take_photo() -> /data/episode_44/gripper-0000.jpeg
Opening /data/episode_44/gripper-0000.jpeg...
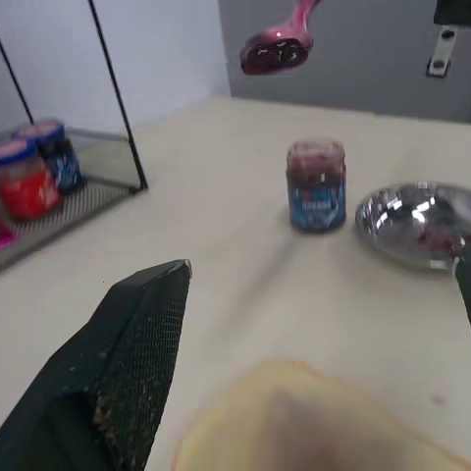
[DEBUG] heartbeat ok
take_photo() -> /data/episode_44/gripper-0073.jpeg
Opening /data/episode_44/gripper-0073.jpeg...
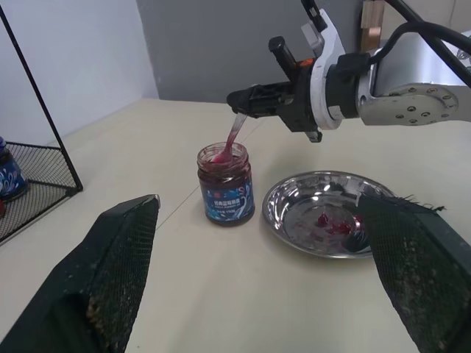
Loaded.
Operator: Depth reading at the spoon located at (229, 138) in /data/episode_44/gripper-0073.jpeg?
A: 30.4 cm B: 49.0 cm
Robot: A
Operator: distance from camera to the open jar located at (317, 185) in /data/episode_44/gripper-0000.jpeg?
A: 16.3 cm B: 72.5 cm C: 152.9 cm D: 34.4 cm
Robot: D
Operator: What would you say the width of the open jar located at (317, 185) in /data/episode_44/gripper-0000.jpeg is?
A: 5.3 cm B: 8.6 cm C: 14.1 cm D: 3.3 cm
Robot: A
